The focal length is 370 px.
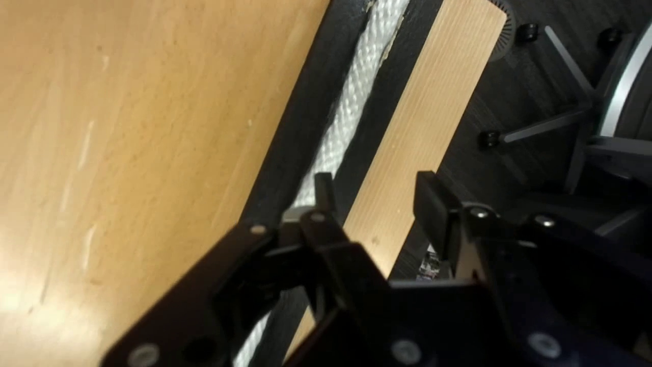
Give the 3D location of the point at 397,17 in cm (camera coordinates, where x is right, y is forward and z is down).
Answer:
(4.4, 23.7, -10.7)

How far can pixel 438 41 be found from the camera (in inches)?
12.47

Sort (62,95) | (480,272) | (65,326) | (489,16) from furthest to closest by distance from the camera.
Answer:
(489,16) > (65,326) > (62,95) > (480,272)

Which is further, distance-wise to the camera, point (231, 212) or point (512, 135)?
point (512, 135)

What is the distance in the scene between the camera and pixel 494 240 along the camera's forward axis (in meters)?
0.099

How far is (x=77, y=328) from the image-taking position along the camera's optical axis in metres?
0.278

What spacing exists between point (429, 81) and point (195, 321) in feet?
0.962

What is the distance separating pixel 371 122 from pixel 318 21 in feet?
0.320

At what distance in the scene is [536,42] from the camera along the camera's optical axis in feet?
4.504

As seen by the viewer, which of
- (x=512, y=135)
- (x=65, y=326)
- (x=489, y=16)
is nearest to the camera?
(x=65, y=326)

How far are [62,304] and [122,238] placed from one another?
63 mm

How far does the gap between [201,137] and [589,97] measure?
4.850ft

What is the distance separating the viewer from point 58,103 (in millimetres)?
248

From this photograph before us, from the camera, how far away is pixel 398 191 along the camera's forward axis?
1.093 ft

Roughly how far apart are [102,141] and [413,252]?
1.261 metres

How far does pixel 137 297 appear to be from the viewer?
0.287 meters

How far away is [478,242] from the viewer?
9.9 centimetres

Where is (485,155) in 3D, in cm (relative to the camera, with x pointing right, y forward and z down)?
(59.1, 140.0, -11.1)

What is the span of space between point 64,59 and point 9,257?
0.460ft

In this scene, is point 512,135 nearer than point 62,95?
No

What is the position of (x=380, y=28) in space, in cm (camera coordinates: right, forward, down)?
(3.3, 23.2, -9.7)

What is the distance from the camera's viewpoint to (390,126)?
12.59 inches

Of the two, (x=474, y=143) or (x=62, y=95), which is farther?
(x=474, y=143)
